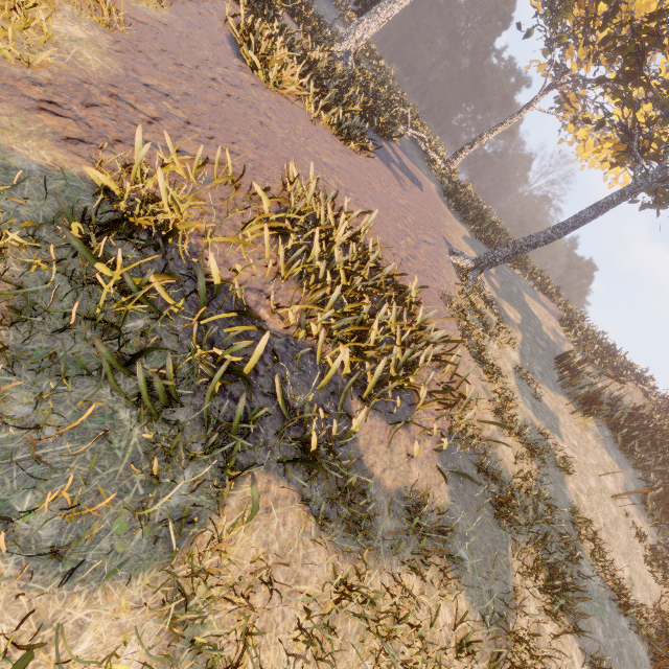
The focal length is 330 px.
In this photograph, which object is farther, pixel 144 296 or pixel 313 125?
pixel 313 125

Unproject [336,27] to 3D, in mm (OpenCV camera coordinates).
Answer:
(134, -26254, 28625)

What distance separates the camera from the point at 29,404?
272 centimetres

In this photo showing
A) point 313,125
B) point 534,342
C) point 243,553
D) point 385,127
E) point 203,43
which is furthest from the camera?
point 385,127

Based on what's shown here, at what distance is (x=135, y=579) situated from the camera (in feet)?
8.55

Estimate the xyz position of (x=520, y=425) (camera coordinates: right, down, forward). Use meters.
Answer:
(5.26, 2.59, 9.48)

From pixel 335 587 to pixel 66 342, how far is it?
3670 mm

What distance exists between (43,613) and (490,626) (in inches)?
215

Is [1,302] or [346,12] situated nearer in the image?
[1,302]

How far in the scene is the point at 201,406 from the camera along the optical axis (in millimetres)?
3703

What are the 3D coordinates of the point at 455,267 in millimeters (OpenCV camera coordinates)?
(5225, -2918, 14477)

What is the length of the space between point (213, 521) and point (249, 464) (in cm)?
58

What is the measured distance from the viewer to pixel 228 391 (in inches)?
154

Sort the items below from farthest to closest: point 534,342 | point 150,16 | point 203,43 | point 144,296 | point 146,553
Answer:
point 534,342 → point 203,43 → point 150,16 → point 144,296 → point 146,553

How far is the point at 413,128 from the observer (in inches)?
1077

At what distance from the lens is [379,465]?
5.11 metres

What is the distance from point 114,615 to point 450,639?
4.03 m

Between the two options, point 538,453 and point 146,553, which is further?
point 538,453

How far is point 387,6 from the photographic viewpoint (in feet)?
70.8

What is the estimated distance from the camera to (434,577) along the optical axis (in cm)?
463

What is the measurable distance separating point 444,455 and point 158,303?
5.54m

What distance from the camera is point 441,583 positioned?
15.3 feet

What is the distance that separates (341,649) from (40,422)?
3351 millimetres
